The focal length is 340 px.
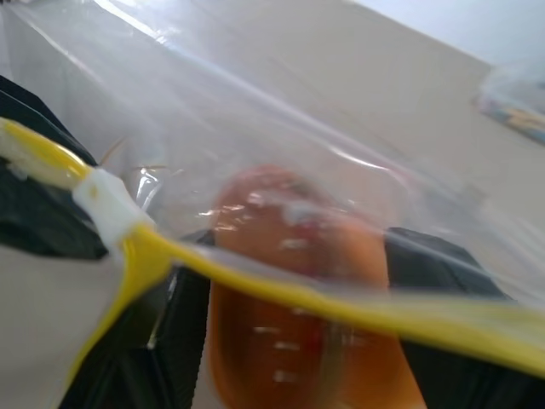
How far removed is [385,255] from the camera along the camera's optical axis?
0.264 ft

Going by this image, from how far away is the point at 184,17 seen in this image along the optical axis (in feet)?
1.402

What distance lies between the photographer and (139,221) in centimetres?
7.1

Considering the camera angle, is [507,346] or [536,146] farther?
[536,146]

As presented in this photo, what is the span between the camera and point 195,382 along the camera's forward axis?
0.251ft

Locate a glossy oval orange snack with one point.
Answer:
(295, 256)

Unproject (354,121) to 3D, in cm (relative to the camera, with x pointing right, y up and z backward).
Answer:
(7.5, 7.2, -28.7)

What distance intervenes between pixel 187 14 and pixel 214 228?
43.0 centimetres

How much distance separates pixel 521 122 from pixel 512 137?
0.108ft

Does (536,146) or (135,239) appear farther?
(536,146)

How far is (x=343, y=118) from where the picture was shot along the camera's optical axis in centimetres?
28.7

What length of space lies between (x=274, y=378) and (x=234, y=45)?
1.249 ft

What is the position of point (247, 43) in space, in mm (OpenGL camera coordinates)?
(-24, 193, -398)

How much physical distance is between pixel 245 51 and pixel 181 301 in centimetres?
36.4

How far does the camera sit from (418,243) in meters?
0.077

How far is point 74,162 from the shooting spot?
69mm

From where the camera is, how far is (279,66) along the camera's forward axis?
1.181ft
